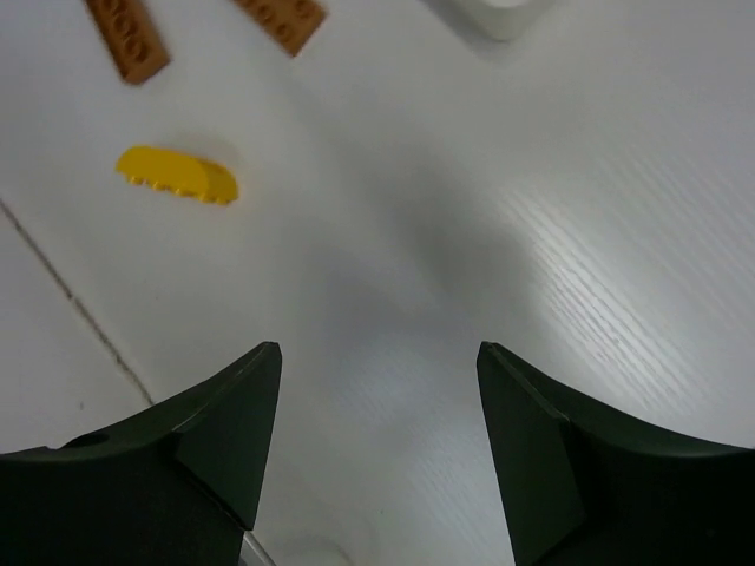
[request] How far is the yellow curved lego located at (186,176) from the end of the gripper fingers? (in inches) A rough figure will do.
[reply] Close to 7 in.
[request] State whether the brown lego located at (126,28) appears left or right of the gripper.
[reply] Left for the brown lego located at (126,28).
[request] How far must I push the gripper forward so the fingertips line up with the brown lego located at (126,28)? (in inches) A rough figure will do.
[reply] Approx. 9 in.
